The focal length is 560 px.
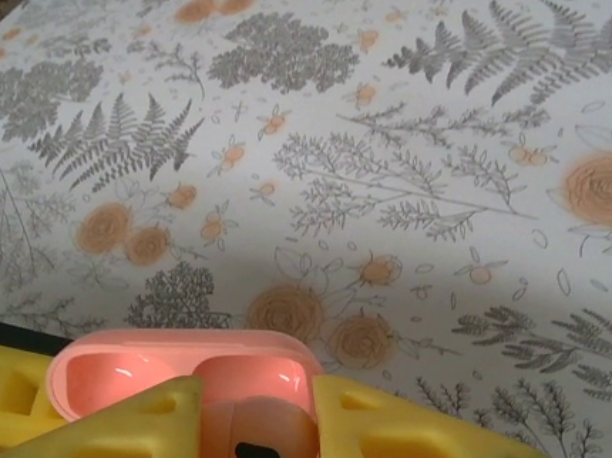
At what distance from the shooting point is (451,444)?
7.1 cm

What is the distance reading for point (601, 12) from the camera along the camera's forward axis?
353 millimetres

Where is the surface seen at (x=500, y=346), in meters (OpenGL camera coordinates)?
(0.083, -0.050, -0.253)

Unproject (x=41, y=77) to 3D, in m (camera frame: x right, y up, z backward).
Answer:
(-0.248, 0.142, -0.492)

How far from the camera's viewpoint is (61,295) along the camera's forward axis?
33.3cm

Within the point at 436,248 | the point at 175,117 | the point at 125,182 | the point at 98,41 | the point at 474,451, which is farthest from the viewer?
the point at 98,41

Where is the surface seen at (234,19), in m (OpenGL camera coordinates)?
(-0.061, 0.179, -0.460)

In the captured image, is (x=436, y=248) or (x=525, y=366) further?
(x=436, y=248)

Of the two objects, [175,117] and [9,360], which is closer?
[9,360]

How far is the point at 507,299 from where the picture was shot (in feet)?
0.867

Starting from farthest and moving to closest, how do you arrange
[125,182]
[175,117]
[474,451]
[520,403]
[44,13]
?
[44,13], [175,117], [125,182], [520,403], [474,451]

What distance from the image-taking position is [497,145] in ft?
1.032

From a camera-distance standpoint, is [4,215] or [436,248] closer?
[436,248]

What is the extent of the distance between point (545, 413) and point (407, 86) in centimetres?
20.9

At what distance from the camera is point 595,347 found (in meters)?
0.243

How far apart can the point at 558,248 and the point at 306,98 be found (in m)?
0.185

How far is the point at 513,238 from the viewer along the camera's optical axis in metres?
0.281

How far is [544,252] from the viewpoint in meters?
0.273

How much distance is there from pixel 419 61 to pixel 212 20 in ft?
0.649

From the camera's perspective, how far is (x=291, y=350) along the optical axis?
11.6 centimetres

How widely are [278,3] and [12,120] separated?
0.256m

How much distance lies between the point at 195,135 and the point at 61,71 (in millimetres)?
198

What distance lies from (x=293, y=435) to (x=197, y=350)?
35 millimetres
